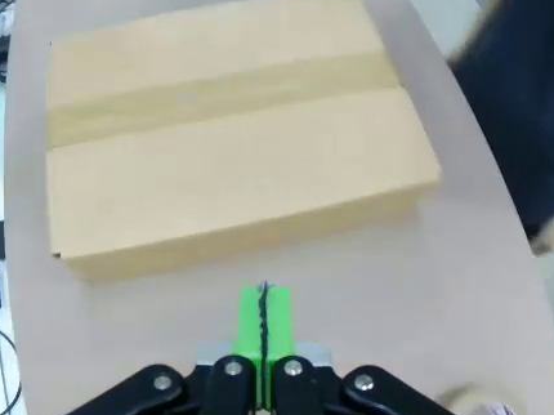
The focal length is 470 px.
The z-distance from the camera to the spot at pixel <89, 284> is 44.7cm.
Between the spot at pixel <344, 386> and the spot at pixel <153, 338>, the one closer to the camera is the spot at pixel <344, 386>.
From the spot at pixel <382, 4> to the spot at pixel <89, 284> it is 54.8cm.
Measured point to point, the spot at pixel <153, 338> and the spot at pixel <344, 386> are 37.1cm apart.
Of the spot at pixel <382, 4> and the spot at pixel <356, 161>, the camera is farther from the spot at pixel <382, 4>.
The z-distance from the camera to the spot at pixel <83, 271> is 39.3cm.
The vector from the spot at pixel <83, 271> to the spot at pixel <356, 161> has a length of 26.7cm.
